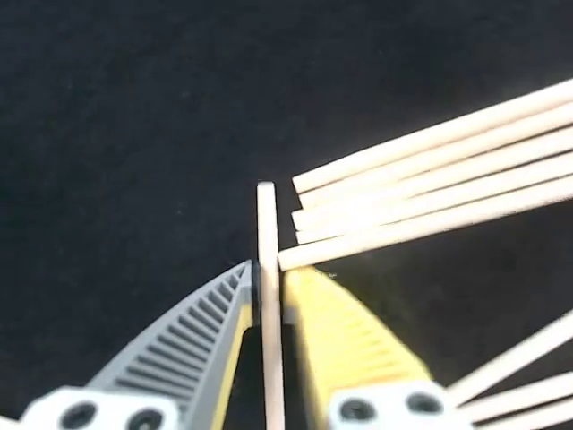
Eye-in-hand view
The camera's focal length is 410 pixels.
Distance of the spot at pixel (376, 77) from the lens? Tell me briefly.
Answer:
Around 11.2 cm.
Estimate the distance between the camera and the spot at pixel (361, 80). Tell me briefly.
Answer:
About 11.2 cm from the camera.
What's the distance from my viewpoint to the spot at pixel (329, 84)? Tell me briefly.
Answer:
Depth: 11.3 cm.
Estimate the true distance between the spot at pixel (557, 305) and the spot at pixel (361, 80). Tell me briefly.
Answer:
Looks like 8.4 cm.
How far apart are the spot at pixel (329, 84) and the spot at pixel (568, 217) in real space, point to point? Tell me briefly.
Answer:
They're about 7.2 cm apart.
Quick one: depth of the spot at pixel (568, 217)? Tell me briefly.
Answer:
10.7 cm.
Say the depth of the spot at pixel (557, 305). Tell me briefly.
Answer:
Around 11.4 cm.
